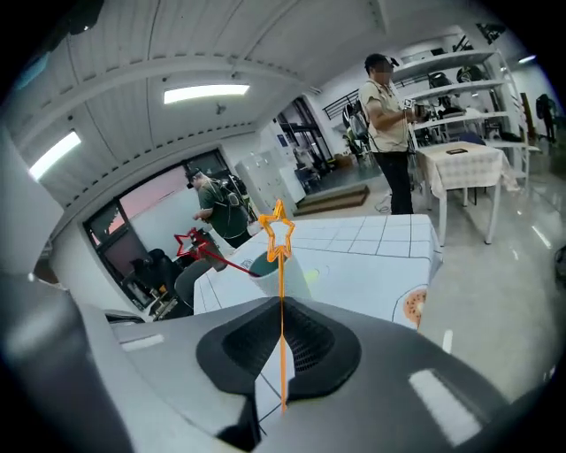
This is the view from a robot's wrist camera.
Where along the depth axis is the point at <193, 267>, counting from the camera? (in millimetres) 1042 mm
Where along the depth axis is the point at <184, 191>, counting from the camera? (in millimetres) 2488 mm
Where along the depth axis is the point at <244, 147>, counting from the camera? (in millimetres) 3074 mm
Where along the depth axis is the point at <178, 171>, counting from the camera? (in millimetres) 2379 mm
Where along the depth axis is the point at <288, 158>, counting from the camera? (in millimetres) 4005 mm
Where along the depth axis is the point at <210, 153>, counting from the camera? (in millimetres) 2808 mm
